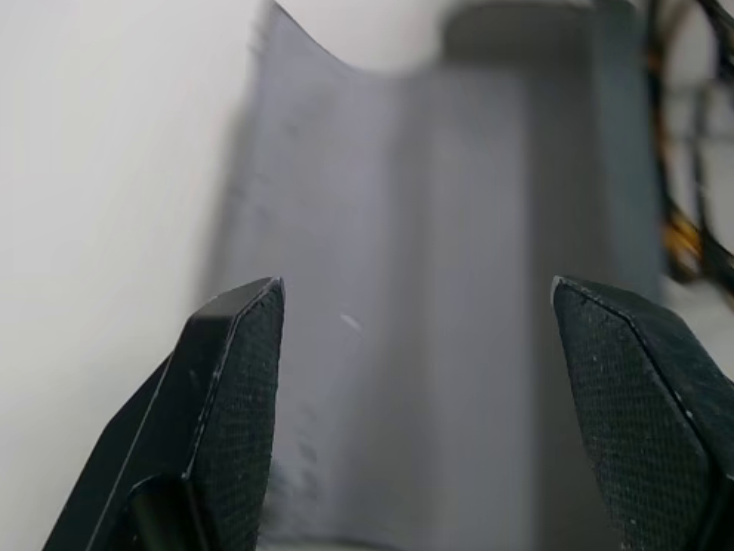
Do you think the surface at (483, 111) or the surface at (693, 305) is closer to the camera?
surface at (693, 305)
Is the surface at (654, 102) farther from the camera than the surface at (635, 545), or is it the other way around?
surface at (654, 102)
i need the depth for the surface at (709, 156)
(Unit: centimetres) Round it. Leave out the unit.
17
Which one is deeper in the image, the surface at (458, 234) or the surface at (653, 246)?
surface at (458, 234)
